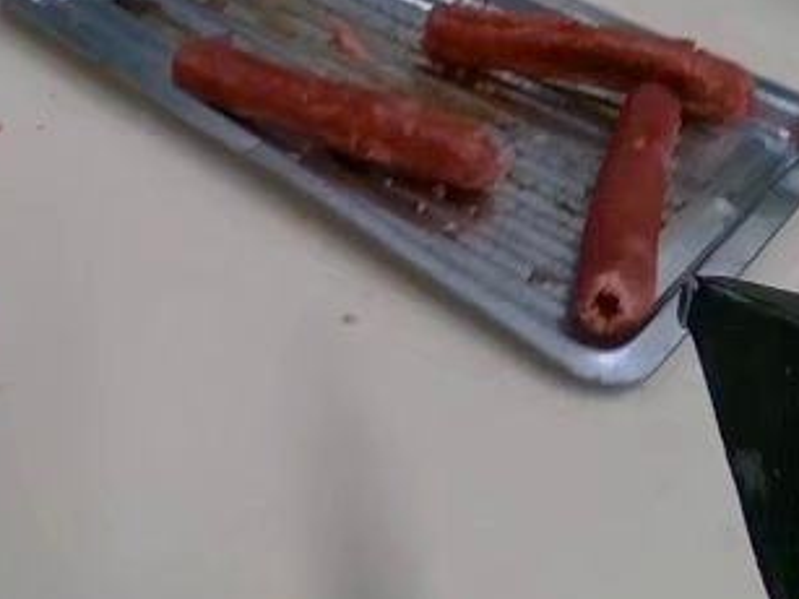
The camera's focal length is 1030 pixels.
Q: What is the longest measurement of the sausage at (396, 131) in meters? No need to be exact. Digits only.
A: 0.09
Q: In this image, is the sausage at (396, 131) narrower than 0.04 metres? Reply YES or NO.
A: YES
